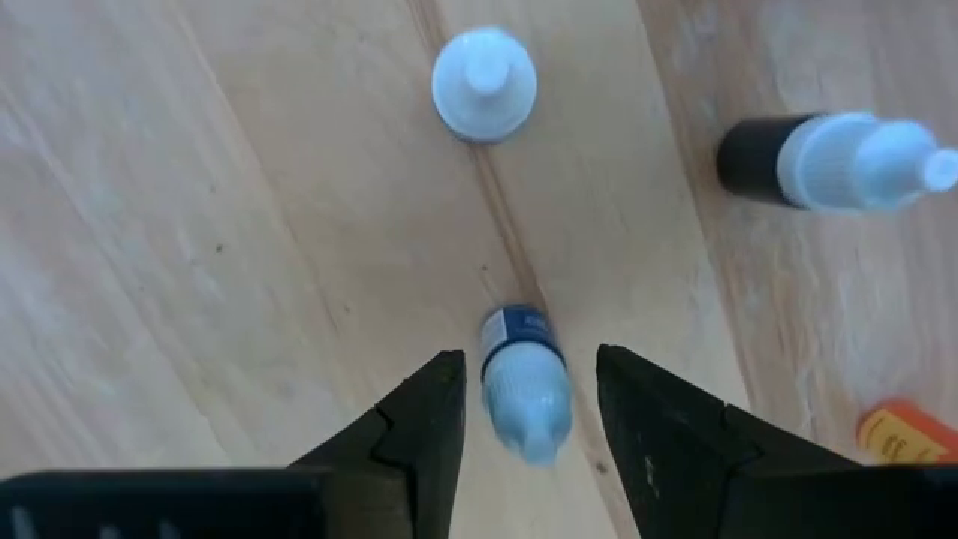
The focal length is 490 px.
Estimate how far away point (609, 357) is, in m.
0.099
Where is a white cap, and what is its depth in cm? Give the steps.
Pixel: (484, 69)
Edge pixels: (444, 46), (522, 123)
Size in pixels = √((522 - 444)² + (123 - 46)²) = 110 px
Real size ≈ 1.6 cm
Depth = focal length · real size / size in pixels = 490 · 1.6 / 110 = 7.1 cm
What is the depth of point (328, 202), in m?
0.115
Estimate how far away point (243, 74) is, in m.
0.106
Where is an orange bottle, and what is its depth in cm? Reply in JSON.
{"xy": [903, 434], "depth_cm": 12.3}
